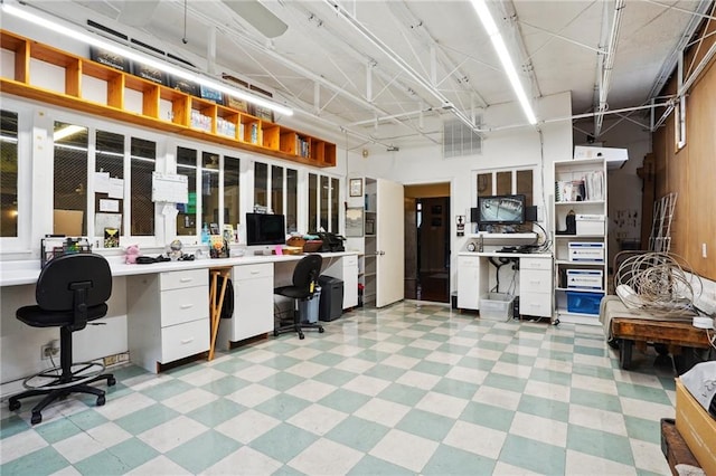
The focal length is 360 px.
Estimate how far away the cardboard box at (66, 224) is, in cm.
312.9
